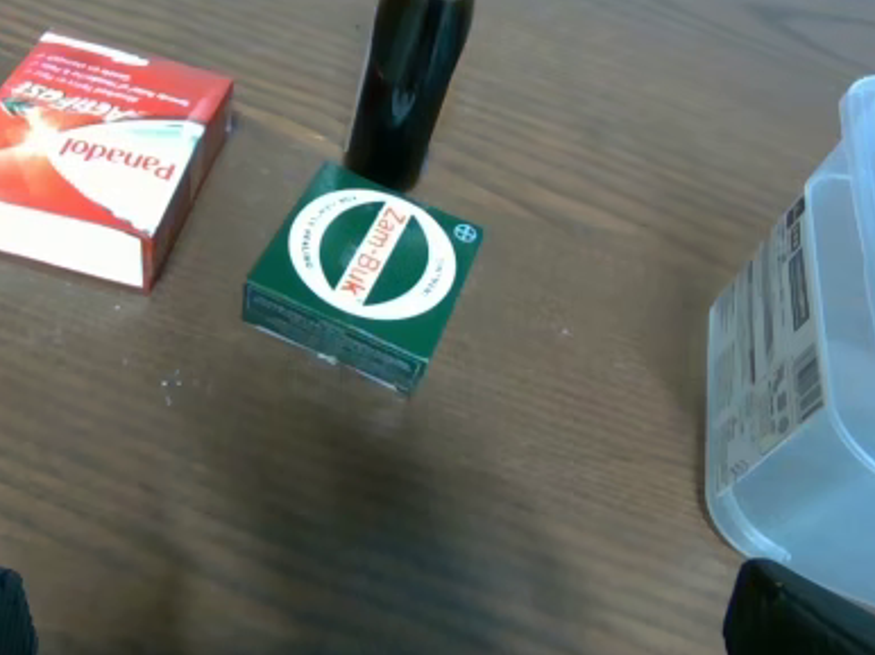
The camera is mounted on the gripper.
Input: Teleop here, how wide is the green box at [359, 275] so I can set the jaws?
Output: 61 millimetres
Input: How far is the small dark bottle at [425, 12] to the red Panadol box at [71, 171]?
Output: 124 millimetres
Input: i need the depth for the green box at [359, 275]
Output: 236 millimetres
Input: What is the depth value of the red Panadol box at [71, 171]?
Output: 234 millimetres
